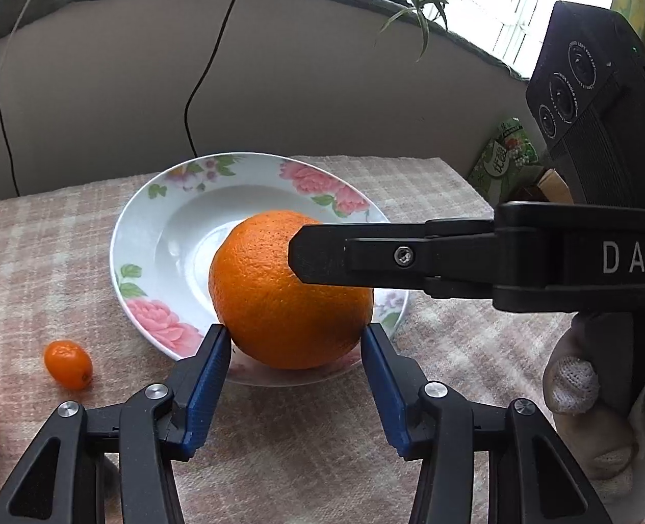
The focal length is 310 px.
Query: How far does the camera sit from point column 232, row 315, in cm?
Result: around 10.7 centimetres
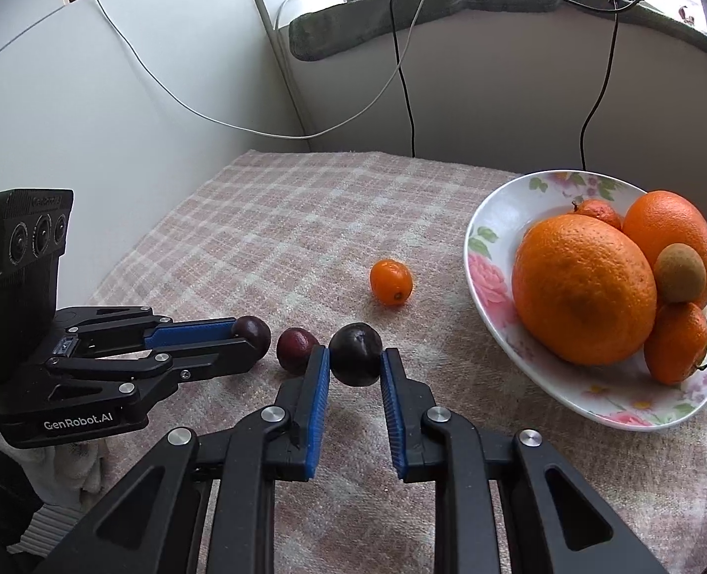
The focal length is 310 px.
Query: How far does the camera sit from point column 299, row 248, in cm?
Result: around 23.8 centimetres
